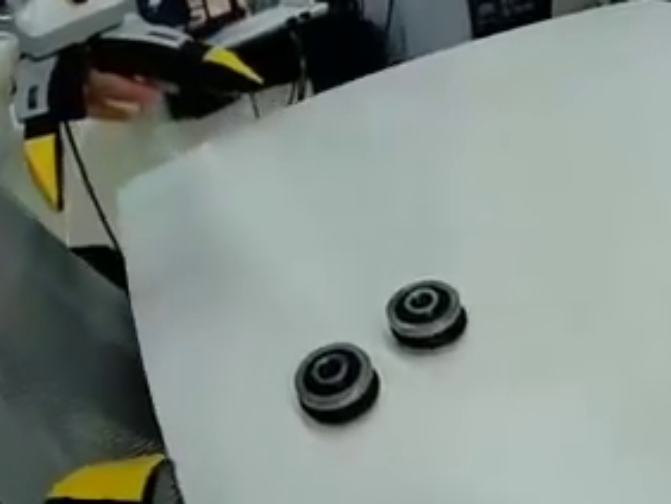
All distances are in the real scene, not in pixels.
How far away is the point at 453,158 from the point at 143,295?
0.991 ft

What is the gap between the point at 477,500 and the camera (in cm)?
19.1

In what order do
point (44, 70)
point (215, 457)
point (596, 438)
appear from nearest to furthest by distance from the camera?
1. point (596, 438)
2. point (215, 457)
3. point (44, 70)

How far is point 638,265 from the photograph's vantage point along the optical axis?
26.9 centimetres

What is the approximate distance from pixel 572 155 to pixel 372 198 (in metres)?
0.180

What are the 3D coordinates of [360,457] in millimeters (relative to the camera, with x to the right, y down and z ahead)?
(8, 98, 228)

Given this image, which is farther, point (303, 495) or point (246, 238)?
point (246, 238)

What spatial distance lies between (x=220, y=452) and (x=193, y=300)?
0.492 feet

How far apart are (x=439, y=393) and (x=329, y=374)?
57 mm

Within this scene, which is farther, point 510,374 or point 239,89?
point 239,89

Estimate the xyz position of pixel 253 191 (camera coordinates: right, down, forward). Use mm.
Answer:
(-86, -61, 512)

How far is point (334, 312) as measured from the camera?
0.321 meters

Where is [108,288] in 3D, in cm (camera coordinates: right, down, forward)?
(-19.9, 3.2, 40.5)

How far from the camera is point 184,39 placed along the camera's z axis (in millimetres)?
323

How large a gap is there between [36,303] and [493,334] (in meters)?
0.309

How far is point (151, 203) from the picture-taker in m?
0.572

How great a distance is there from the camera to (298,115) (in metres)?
0.686

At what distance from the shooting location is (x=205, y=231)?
0.468 meters

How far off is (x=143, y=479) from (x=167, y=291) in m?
0.317

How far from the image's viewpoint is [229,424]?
269 mm

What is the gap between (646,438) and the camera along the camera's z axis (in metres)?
0.182

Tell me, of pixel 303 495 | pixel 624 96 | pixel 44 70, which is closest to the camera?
pixel 303 495

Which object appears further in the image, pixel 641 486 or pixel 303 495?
pixel 303 495
